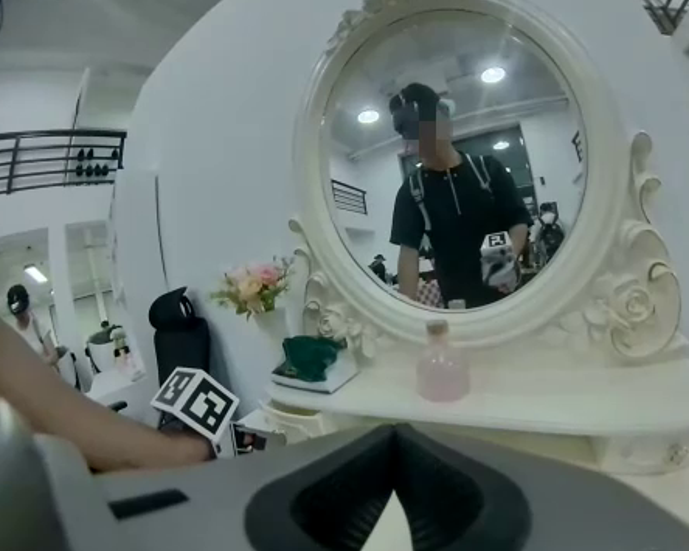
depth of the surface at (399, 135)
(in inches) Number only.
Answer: 15.2
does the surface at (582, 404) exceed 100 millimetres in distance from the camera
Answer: Yep
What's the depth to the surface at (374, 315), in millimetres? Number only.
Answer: 399
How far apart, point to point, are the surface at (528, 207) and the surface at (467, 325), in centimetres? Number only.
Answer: 20.1
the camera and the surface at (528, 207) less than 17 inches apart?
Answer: Yep
